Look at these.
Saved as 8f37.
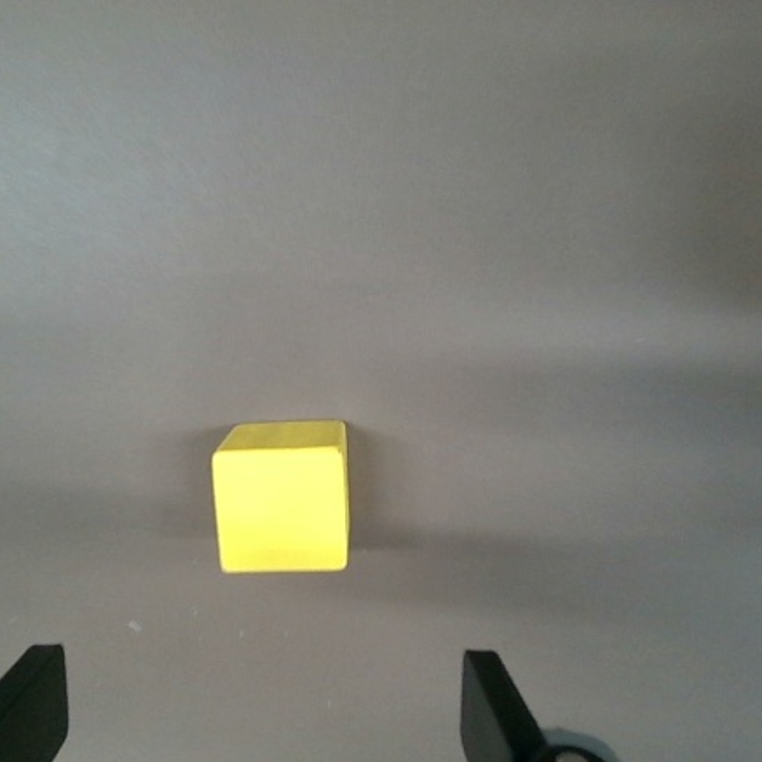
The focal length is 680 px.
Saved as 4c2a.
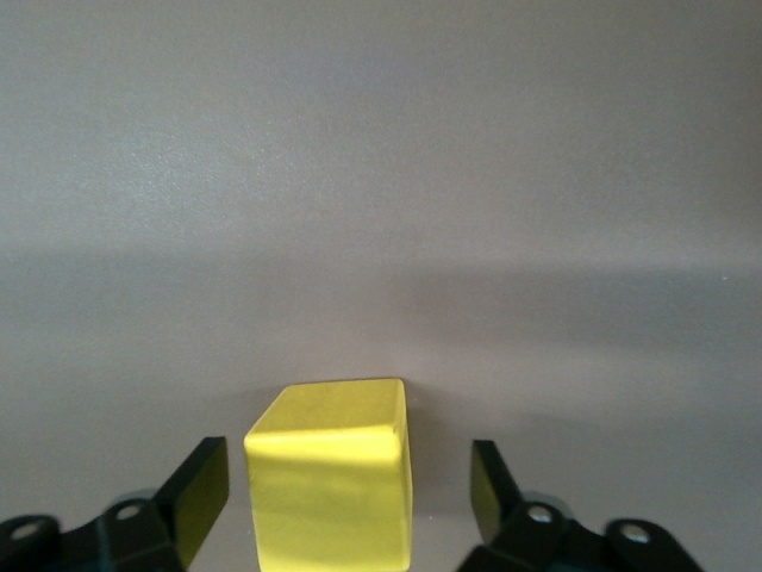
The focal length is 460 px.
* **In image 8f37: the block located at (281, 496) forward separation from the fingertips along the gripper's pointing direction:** 9.5 centimetres.
